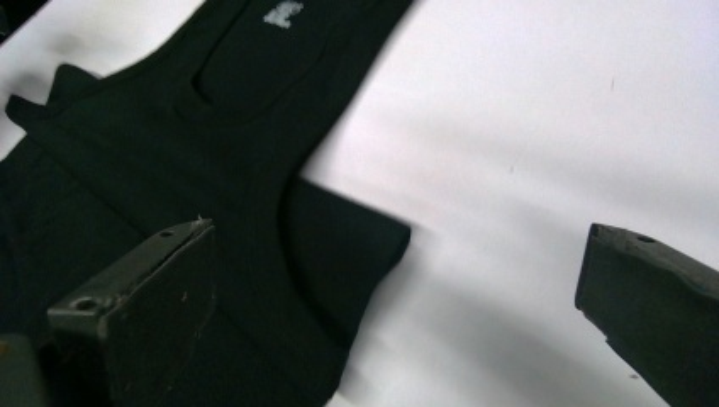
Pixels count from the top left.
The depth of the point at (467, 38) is 206mm.
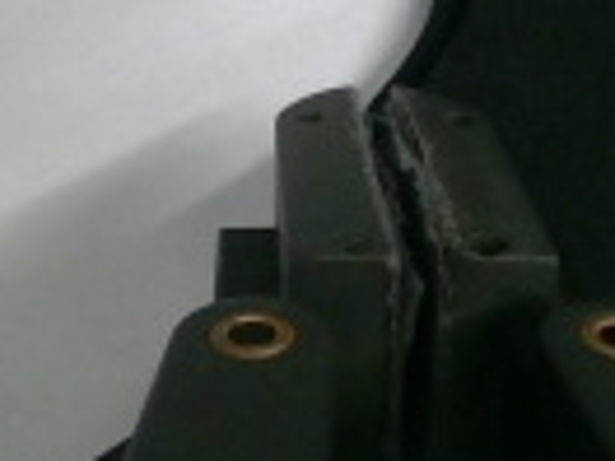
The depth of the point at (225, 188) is 130mm.
